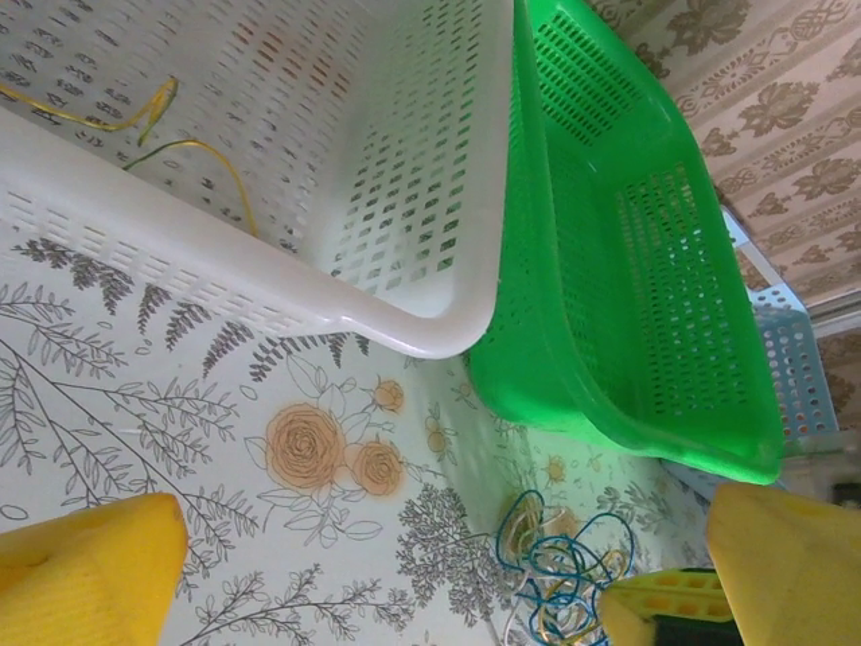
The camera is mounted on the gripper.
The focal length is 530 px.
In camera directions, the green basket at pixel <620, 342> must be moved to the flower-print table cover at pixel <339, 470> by 21 cm left, 5 cm down and 21 cm back.
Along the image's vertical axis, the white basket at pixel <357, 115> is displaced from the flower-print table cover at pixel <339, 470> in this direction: up.
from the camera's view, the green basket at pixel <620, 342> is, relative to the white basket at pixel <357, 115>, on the right.
